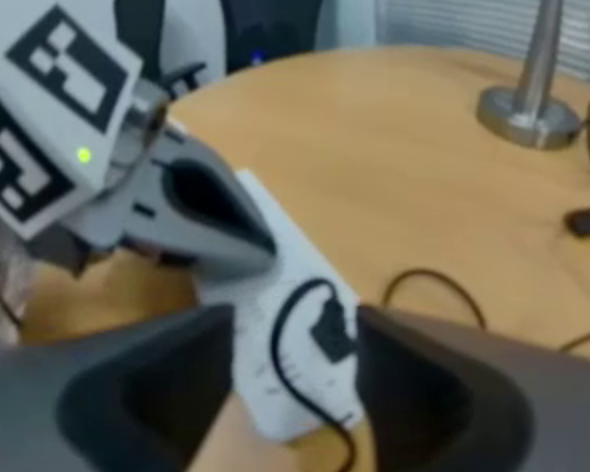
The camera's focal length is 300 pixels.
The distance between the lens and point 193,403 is 9 cm.
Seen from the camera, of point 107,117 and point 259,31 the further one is point 259,31.
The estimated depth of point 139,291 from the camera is 25 cm.
